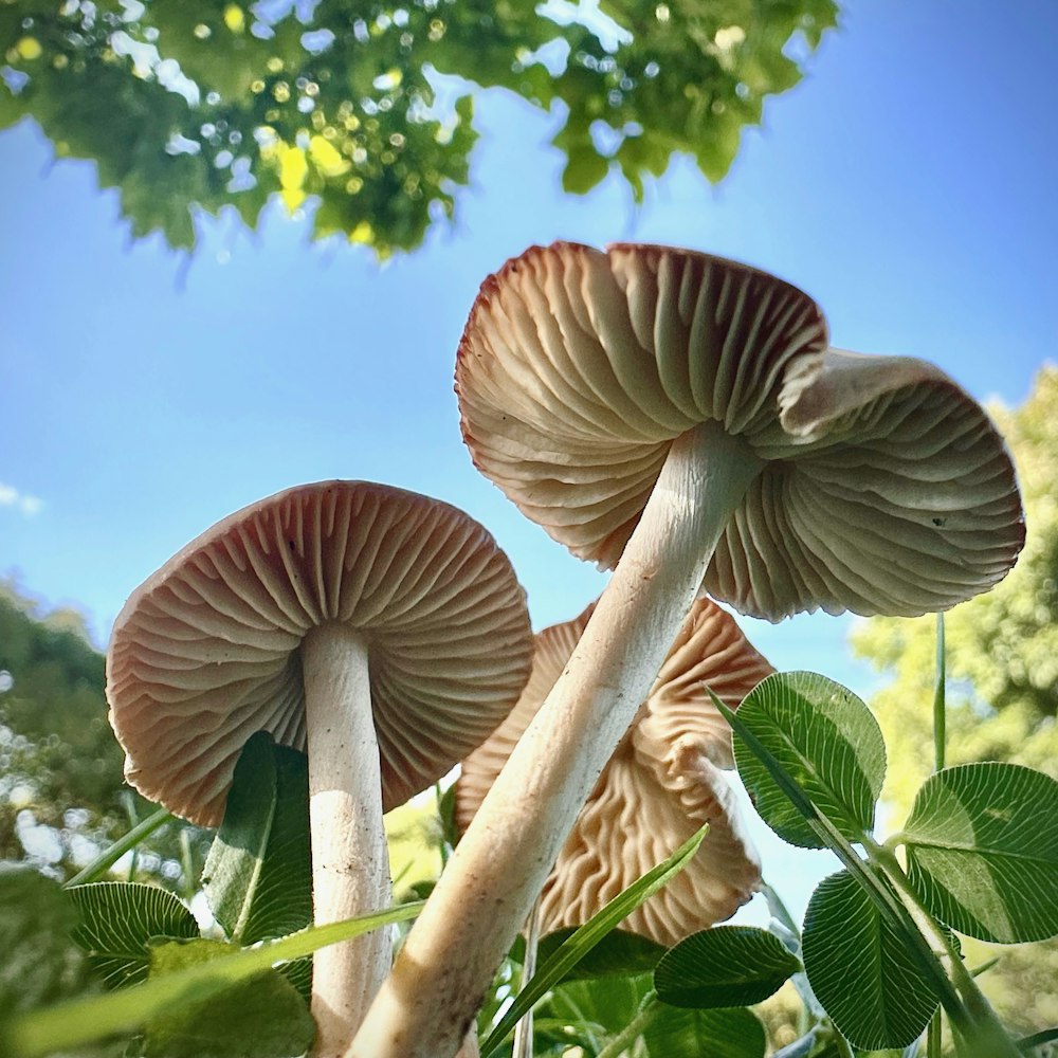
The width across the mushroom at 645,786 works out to 0.032 meters.
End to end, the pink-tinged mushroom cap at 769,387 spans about 0.050 meters.
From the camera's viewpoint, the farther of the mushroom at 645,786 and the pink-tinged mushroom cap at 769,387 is the mushroom.
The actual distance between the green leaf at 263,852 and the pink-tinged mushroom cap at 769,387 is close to 0.054 meters.
